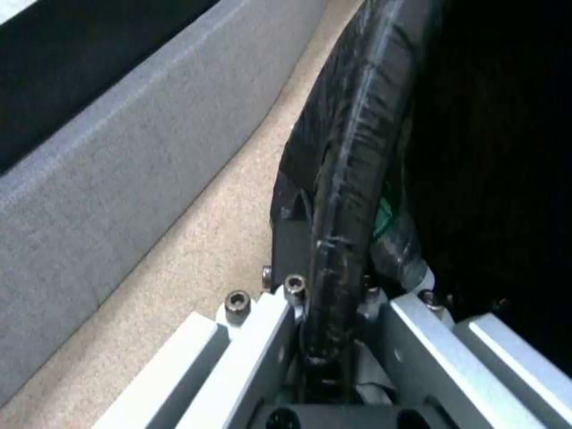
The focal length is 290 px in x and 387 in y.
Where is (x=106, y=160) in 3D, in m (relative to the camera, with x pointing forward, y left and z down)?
(0.361, 0.226, -0.051)

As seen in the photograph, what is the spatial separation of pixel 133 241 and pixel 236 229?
0.497ft

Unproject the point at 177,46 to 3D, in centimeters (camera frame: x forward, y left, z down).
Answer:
(42.5, 15.9, -18.7)

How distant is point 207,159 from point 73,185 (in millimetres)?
205

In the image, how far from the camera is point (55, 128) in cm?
32.8

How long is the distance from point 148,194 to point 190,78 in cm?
14.4

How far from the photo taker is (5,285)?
30.9 cm

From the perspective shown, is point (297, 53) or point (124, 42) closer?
point (124, 42)

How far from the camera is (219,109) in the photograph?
494 millimetres

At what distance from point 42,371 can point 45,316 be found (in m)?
0.06

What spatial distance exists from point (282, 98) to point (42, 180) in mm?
451

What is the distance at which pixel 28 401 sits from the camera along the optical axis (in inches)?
13.86

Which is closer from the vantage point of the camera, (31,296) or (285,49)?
(31,296)

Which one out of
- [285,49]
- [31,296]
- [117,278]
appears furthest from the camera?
[285,49]

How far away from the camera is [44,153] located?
31.7 centimetres

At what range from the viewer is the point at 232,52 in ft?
1.60

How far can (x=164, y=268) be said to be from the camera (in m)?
0.43

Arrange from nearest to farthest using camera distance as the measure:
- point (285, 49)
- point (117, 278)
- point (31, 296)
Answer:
point (31, 296), point (117, 278), point (285, 49)

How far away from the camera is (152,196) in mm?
431

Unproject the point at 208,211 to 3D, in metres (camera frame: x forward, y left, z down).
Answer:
(0.484, 0.128, -0.004)

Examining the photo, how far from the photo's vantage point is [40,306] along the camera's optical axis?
1.133 ft

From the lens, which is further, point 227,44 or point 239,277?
point 227,44

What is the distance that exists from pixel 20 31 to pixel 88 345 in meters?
0.28
